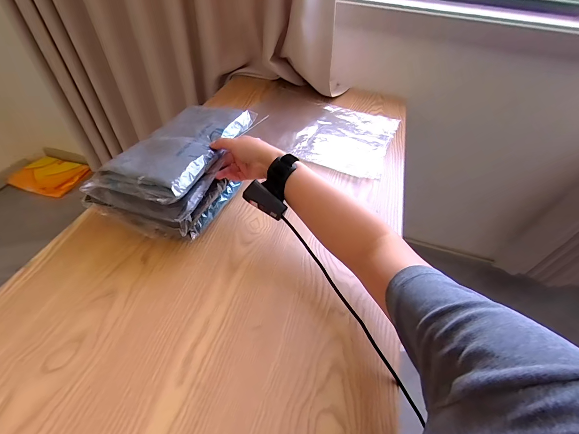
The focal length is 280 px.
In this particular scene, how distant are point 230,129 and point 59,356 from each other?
421 mm

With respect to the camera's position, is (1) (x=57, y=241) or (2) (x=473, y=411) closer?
(2) (x=473, y=411)

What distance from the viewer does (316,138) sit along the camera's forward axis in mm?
752

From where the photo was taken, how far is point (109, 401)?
342 millimetres

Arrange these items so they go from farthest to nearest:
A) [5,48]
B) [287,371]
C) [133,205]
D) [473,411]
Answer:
[5,48] > [133,205] > [287,371] > [473,411]

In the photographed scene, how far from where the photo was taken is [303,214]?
0.43m

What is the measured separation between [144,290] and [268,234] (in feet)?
0.71

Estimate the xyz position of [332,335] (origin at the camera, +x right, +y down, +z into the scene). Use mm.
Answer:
(63, 172, 413)

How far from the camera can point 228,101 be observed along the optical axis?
2.819ft

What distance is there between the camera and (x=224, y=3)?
2.741 feet

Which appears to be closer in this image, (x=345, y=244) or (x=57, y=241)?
(x=345, y=244)

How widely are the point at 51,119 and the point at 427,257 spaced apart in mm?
2360

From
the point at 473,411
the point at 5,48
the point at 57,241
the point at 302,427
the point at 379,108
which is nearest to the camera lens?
the point at 473,411

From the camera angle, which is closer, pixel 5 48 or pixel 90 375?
pixel 90 375

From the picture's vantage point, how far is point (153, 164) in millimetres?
436

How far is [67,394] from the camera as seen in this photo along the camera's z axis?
1.133 ft

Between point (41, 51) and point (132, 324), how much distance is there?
118.4 cm

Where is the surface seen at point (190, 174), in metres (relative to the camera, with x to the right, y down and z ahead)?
(-0.153, -0.067, 0.440)

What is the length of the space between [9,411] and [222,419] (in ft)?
0.81

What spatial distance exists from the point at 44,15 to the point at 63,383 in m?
1.21

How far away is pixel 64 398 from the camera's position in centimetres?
34.3

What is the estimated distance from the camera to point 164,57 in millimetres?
950

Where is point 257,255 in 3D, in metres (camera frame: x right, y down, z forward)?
(-0.055, 0.066, 0.487)
